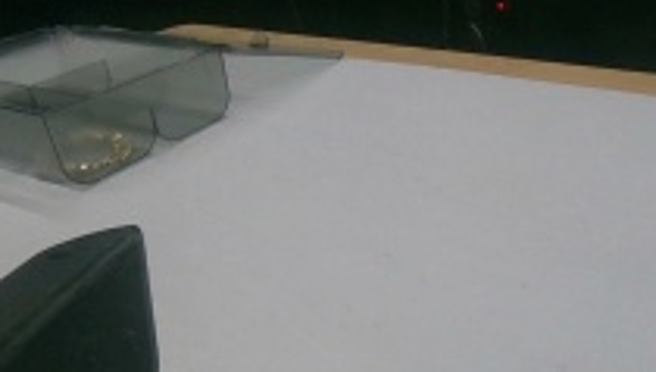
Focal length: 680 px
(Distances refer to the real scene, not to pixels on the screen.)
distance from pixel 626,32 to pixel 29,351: 77.3 inches
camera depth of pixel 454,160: 14.1 inches
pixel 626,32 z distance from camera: 70.3 inches
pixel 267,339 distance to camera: 9.6 inches
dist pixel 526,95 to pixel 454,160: 4.4 inches
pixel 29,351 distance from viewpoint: 2.6 inches
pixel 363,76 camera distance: 19.7 inches
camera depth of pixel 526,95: 17.2 inches
